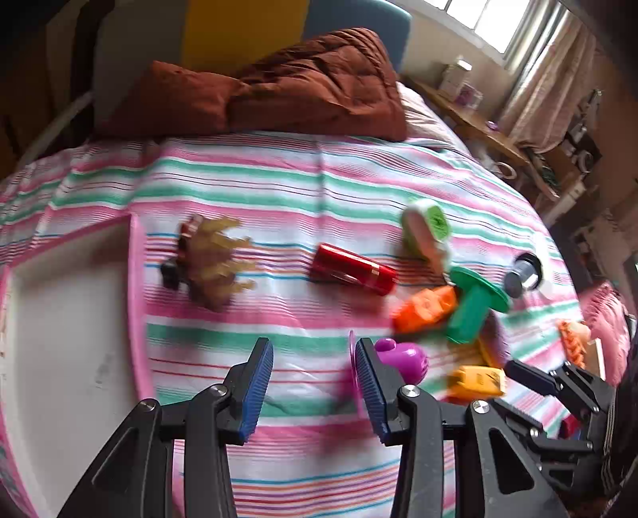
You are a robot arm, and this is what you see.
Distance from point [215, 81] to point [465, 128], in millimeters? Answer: approx. 809 mm
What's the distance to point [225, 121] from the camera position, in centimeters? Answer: approx. 24.6 cm
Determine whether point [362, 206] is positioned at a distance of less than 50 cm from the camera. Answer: yes
